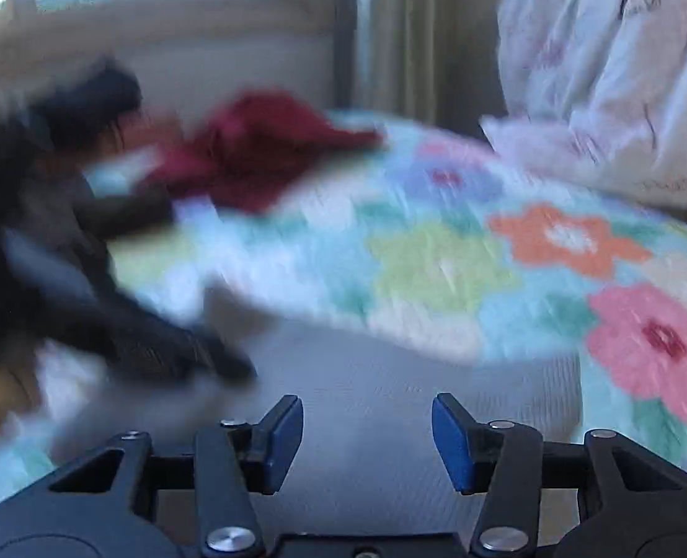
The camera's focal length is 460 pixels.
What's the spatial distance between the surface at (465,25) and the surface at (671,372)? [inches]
It's about 48.3 inches.
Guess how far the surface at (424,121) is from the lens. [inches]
Maybe 47.8 inches.
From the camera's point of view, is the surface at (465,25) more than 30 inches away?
Yes
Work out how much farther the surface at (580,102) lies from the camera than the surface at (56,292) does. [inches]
Roughly 20.0 inches farther from the camera.
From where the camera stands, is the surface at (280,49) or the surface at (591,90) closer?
The surface at (591,90) is closer.
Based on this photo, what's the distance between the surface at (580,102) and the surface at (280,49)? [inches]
It comes to 30.9 inches.
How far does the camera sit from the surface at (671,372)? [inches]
It's about 11.0 inches away.
